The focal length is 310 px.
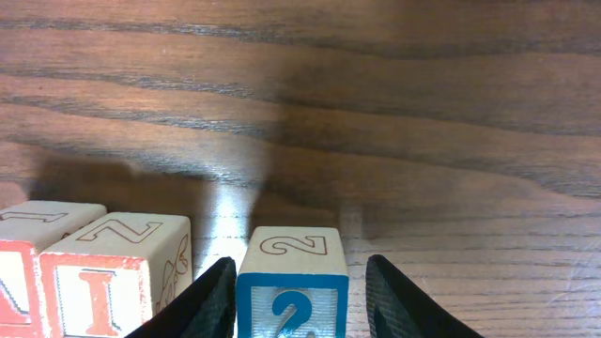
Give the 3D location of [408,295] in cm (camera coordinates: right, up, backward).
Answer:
(2.6, -2.9, -7.0)

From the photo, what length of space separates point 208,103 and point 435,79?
7.4 cm

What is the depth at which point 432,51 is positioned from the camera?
3.78 inches

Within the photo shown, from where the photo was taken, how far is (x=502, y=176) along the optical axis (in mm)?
103

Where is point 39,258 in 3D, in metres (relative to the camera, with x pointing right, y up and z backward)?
(-0.069, -0.024, -0.081)

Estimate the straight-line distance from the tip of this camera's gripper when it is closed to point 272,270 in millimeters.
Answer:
18

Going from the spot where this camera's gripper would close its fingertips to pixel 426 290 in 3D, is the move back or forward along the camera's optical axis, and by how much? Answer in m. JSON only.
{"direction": "forward", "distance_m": 0.017}

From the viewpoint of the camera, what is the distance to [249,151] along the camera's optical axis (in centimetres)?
10.4

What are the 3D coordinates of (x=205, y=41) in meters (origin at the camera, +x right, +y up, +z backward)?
(-0.030, 0.040, -0.097)

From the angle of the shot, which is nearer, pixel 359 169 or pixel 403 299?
pixel 403 299

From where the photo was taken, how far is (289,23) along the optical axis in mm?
96

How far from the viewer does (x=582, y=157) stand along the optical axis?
0.101m

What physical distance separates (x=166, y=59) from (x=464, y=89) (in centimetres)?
9.7

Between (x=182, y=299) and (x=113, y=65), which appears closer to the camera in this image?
(x=182, y=299)

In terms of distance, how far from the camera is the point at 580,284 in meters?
0.110

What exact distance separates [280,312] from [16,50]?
118 millimetres

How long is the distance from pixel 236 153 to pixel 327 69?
0.134 feet

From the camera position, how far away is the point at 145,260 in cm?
8.0

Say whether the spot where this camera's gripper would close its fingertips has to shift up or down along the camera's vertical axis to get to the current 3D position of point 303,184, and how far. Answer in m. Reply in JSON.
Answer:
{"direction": "up", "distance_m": 0.029}

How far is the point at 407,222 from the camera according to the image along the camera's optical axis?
10.7 centimetres

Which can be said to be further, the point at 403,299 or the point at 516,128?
the point at 516,128

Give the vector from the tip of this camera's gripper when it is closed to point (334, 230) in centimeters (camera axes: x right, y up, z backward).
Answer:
(1.3, 1.3, -0.9)

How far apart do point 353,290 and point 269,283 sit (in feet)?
0.155

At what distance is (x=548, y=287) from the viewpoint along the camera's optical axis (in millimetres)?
110

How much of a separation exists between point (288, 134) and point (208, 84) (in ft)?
0.102
